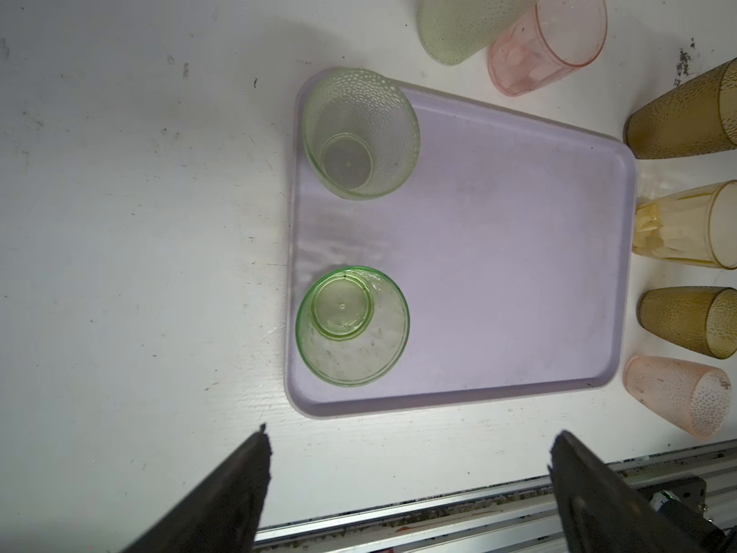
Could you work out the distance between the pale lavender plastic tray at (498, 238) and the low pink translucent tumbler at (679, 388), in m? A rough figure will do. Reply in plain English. distance from the pale lavender plastic tray at (498, 238) to the low pink translucent tumbler at (679, 388) is roughly 0.25 m
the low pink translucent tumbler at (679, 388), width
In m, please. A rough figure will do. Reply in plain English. The physical width of the low pink translucent tumbler at (679, 388) comes out to 0.07 m.
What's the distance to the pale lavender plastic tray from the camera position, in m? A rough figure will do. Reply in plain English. The distance between the lens and the pale lavender plastic tray is 0.32 m.
